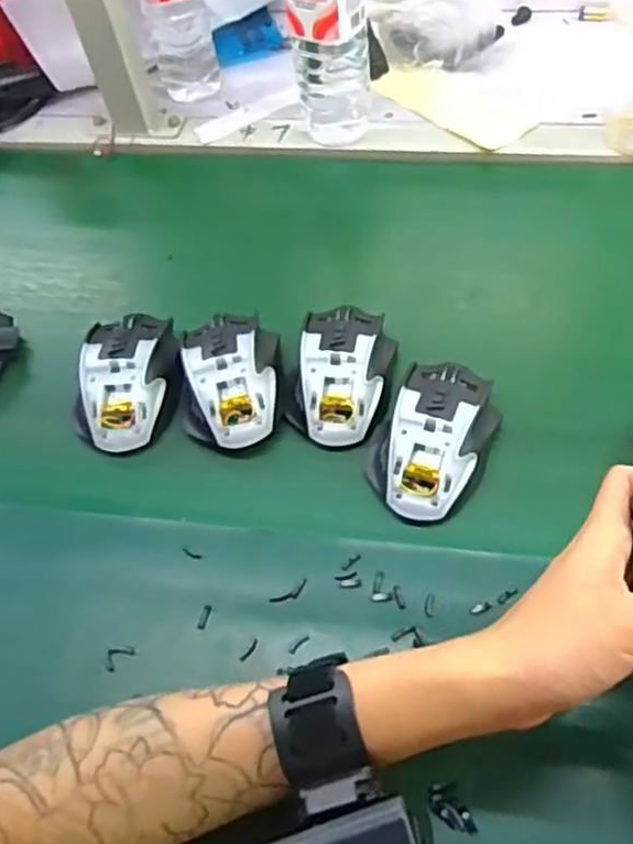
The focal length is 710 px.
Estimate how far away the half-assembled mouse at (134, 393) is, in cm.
51.8
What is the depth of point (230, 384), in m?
0.488
